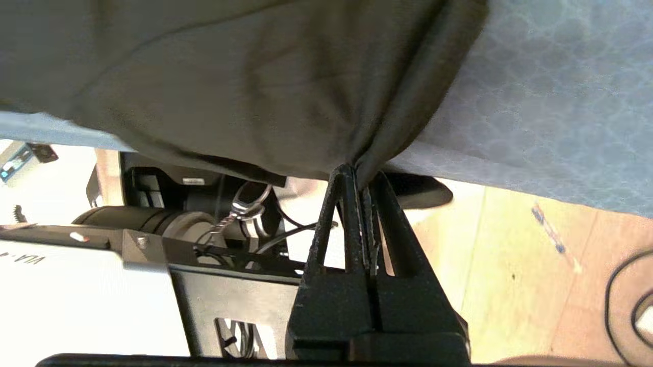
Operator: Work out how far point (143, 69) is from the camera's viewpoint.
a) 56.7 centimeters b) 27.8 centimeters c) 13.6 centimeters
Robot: c) 13.6 centimeters
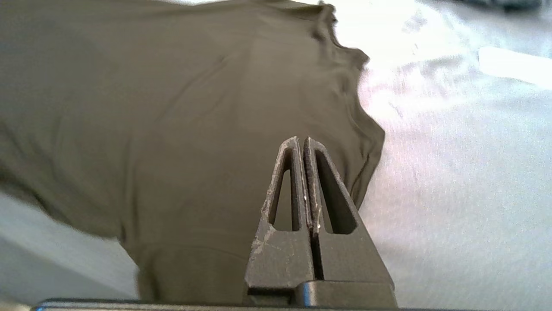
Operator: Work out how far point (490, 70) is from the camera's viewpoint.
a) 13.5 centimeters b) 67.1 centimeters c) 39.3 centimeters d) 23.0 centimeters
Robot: c) 39.3 centimeters
